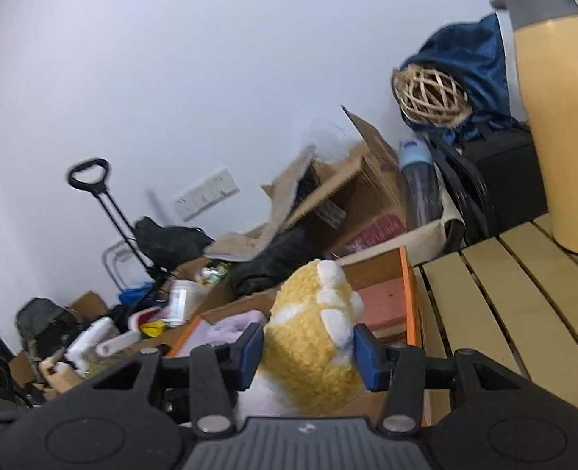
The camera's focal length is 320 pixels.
Range to the slatted table at (498, 333)? A rough figure will do. Use a full sentence.

The slatted table at (498, 333) is at a depth of 0.23 metres.

Tell me the distance between the camera and the spot at (226, 178). A rough figure will do. Use a full sentence.

The spot at (226, 178) has a depth from the camera of 1.01 metres.

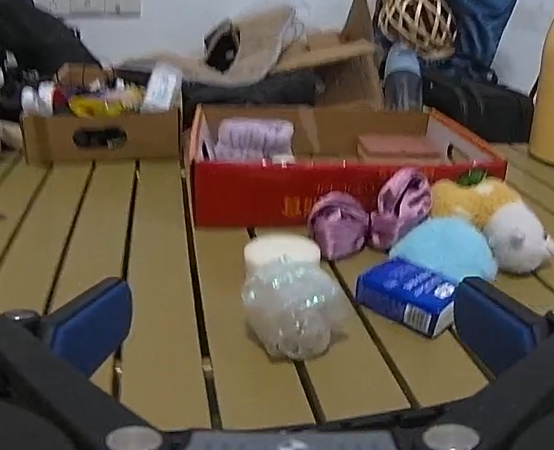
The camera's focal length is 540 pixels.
Range to the yellow-and-white plush at (501, 218)? A rough figure will do. Use a full sentence.

The yellow-and-white plush at (501, 218) is at a depth of 0.46 metres.

Tell me the distance between the camera and the brown carton at (102, 131). A rough figure will do. Use a full sentence.

The brown carton at (102, 131) has a depth from the camera of 0.66 metres.

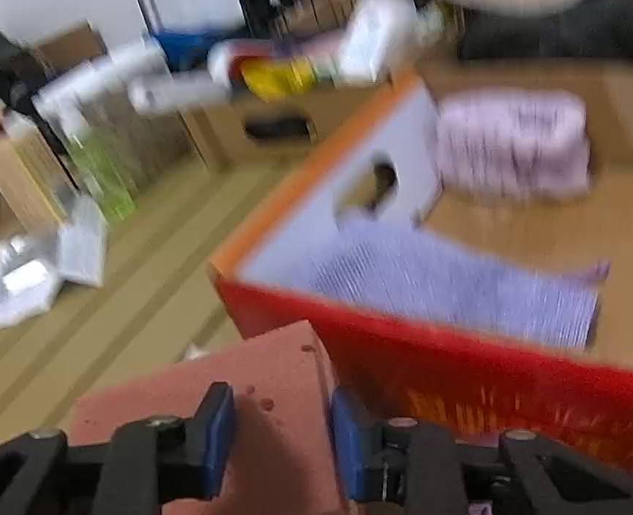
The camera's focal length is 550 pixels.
Range to the red box at (537, 385)? A rough figure will do. Use a full sentence.

The red box at (537, 385) is at a depth of 0.16 metres.

Tell me the distance between the camera and the spot at (189, 43). A rough figure will do. Use a full sentence.

The spot at (189, 43) has a depth from the camera of 1.02 metres.

